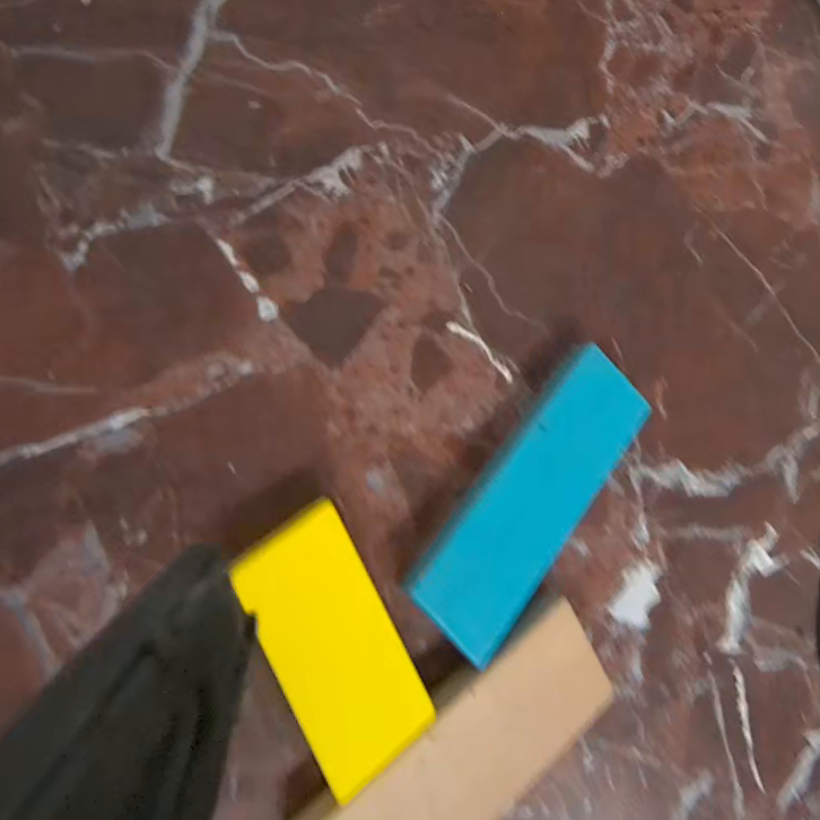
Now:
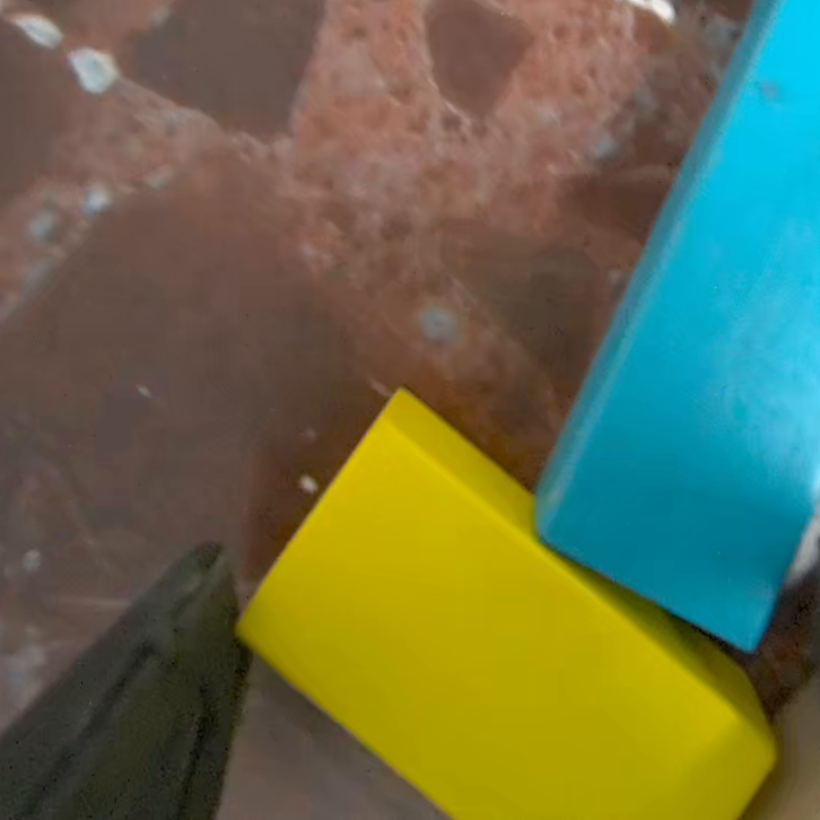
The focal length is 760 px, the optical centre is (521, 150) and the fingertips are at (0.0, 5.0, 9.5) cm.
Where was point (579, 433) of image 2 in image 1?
[433, 543]
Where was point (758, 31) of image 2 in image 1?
[542, 401]
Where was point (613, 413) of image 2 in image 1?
[449, 539]
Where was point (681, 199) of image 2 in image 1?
[499, 463]
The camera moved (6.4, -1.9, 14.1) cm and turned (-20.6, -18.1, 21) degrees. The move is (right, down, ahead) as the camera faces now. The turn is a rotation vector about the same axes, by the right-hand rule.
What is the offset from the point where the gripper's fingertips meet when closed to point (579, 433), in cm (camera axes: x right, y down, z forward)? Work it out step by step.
Same point in image 1: (433, 543)
Lens distortion: small, but non-square pixels can throw off triangulation
Depth ≈ 9.3 cm
Right of the camera ≈ 0.7 cm
Down from the camera ≈ 3.2 cm
From the fingertips = (right, down, depth) − fingertips = (0.7, 3.2, 9.3) − (0.0, 5.0, 9.5) = (0.7, -1.8, -0.2) cm
Between the fingers? maybe
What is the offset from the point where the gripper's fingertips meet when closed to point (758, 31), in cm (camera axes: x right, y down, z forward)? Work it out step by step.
Same point in image 1: (542, 401)
Lens distortion: small, but non-square pixels can throw off triangulation
Depth ≈ 9.5 cm
Right of the camera = (x − centre x) × depth ÷ focal length = (758 − 521) × 9.5 ÷ 760 = 3.0 cm
Down from the camera = (y − centre y) × depth ÷ focal length = (31 − 150) × 9.5 ÷ 760 = -1.5 cm
From the fingertips = (right, down, depth) − fingertips = (3.0, -1.5, 9.5) − (0.0, 5.0, 9.5) = (3.0, -6.5, 0.0) cm
Between the fingers? no
